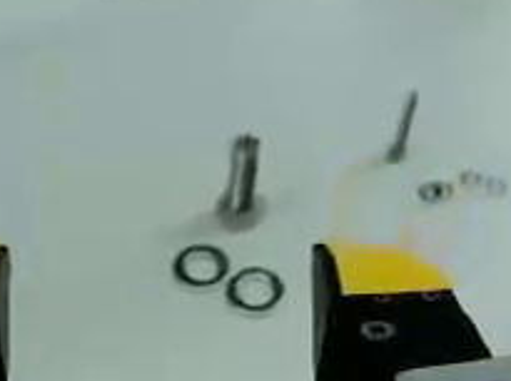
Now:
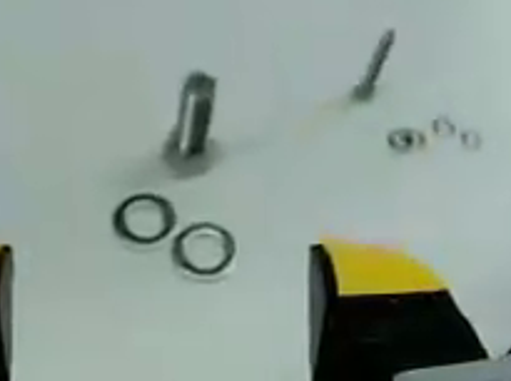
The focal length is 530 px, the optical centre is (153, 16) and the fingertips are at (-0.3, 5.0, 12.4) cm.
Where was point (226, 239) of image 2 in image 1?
[274, 282]
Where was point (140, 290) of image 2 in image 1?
[194, 329]
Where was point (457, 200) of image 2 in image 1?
[486, 242]
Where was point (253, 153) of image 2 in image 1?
[296, 208]
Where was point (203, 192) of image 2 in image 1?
[252, 242]
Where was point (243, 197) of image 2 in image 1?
[287, 245]
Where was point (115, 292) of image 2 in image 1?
[171, 332]
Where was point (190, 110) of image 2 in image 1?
[240, 168]
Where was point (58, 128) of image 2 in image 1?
[120, 192]
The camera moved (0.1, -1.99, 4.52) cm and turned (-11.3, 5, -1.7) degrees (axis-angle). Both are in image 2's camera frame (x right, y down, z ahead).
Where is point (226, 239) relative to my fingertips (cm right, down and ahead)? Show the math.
Same point in image 1: (274, 282)
Lens distortion: too large to triangulate
Estimated depth ≈ 27.2 cm
Right of the camera ≈ 4.1 cm
Down from the camera ≈ 12.3 cm
Offset = (right, down, depth) − fingertips = (4.1, 12.3, 27.2) − (-0.3, 5.0, 12.4) = (4.4, 7.3, 14.8) cm
Between the fingers? no
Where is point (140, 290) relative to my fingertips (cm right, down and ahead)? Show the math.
Same point in image 1: (194, 329)
Lens distortion: too large to triangulate
Estimated depth ≈ 24.7 cm
Right of the camera ≈ -0.6 cm
Down from the camera ≈ 14.1 cm
Offset = (right, down, depth) − fingertips = (-0.6, 14.1, 24.7) − (-0.3, 5.0, 12.4) = (-0.3, 9.1, 12.3) cm
Between the fingers? no
